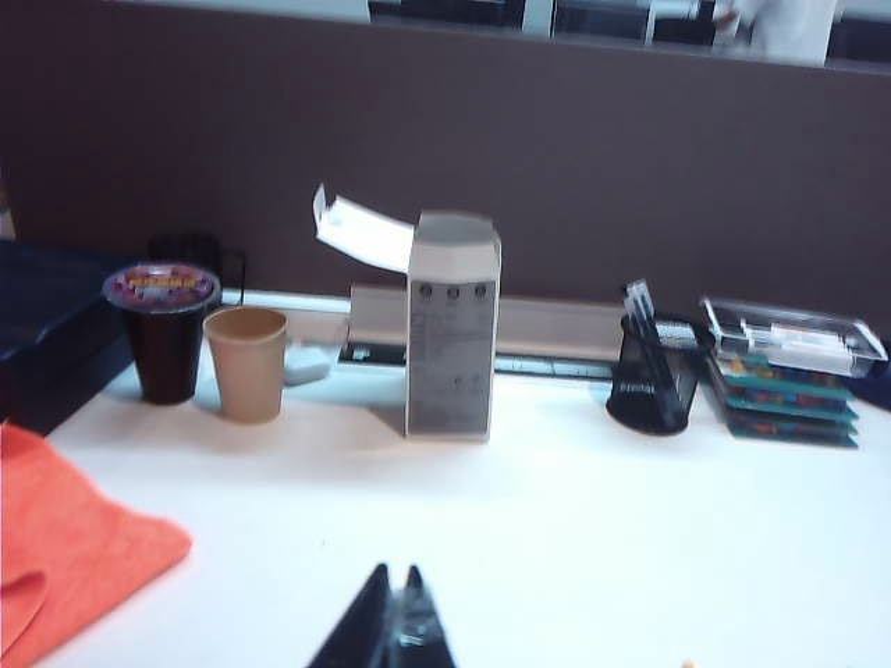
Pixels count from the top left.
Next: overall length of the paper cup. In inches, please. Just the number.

4

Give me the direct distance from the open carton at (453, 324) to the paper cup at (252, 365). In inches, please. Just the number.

7

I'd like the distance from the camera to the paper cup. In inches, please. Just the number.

22

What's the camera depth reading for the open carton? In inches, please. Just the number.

21

